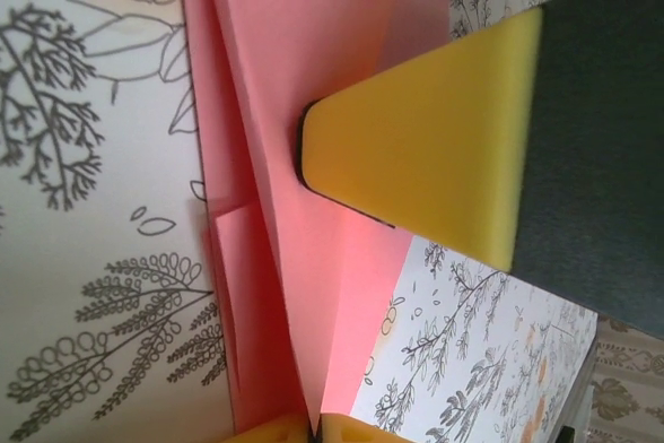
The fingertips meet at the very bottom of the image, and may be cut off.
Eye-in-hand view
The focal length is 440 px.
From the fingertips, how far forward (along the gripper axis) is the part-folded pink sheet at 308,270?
12 millimetres
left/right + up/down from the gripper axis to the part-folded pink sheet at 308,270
Left: 1 millimetre, then up: 33 millimetres
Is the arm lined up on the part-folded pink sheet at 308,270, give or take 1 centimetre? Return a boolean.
False
